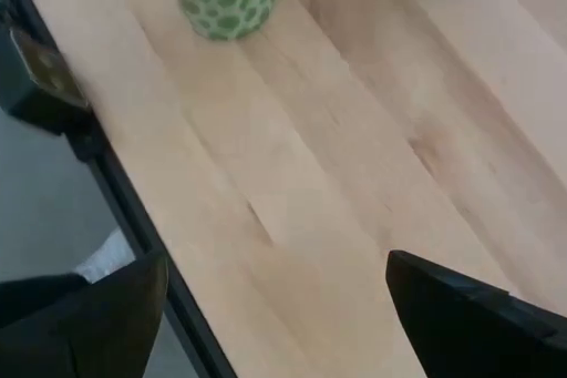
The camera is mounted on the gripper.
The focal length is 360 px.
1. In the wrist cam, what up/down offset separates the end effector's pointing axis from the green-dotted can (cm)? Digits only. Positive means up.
8
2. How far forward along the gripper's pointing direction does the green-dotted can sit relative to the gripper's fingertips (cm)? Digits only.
14
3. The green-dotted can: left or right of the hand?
left
